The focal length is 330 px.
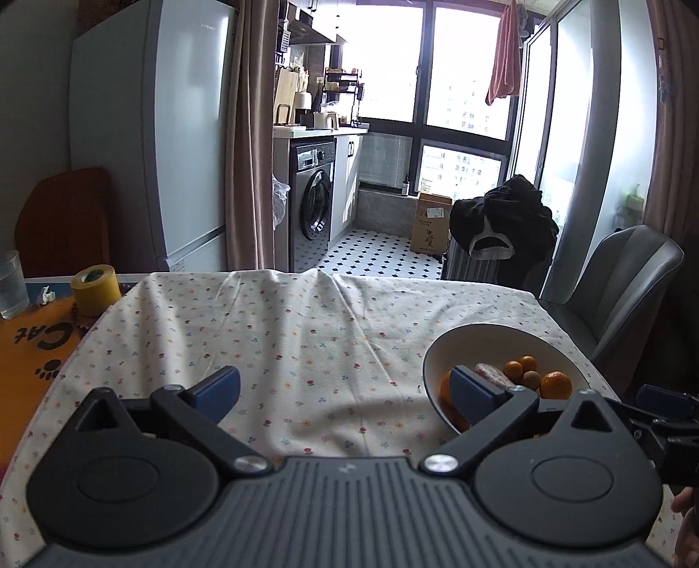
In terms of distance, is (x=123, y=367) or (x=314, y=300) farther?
(x=314, y=300)

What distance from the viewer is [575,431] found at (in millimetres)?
60

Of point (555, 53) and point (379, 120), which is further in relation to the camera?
point (379, 120)

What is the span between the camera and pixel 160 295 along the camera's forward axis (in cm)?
43.5

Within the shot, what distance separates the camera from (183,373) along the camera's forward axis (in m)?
0.314

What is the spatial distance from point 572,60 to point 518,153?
3.580 feet

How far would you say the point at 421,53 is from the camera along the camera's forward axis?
2120 millimetres

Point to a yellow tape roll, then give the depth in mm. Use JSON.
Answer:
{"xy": [95, 291], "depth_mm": 371}

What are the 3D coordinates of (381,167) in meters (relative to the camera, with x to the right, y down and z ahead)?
(0.316, -1.113, 2.758)

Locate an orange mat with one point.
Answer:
(26, 363)

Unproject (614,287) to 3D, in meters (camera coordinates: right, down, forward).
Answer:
(0.954, -0.015, 0.865)

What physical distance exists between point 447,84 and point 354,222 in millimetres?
1500

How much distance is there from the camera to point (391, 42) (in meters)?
2.166

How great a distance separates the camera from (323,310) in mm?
452

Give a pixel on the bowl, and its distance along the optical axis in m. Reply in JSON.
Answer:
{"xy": [481, 339], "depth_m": 0.370}

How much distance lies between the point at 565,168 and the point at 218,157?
161.1 centimetres

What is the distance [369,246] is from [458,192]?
0.952 m

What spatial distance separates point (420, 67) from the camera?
7.158ft

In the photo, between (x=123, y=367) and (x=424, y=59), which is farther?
(x=424, y=59)

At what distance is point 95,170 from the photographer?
2.505 feet
